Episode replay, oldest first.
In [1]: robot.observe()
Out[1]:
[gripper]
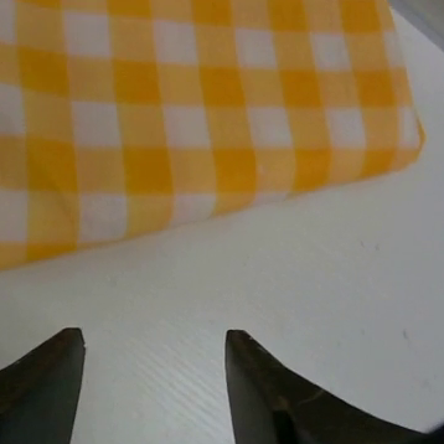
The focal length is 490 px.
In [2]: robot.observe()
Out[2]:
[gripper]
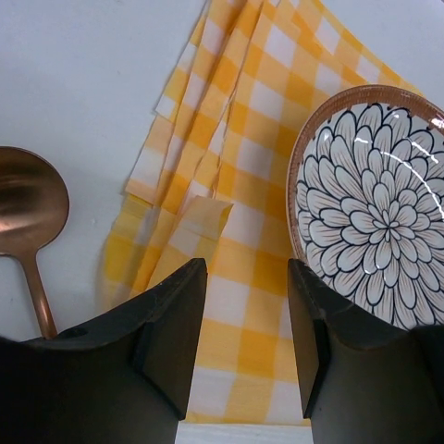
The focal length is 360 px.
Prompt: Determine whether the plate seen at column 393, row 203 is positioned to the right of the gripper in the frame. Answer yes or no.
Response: Yes.

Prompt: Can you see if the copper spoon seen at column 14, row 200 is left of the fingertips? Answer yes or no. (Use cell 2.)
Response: Yes.

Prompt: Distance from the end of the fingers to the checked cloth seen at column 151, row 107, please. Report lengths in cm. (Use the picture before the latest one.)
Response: Distance from the fingertips to the checked cloth seen at column 151, row 107: 16.1 centimeters.

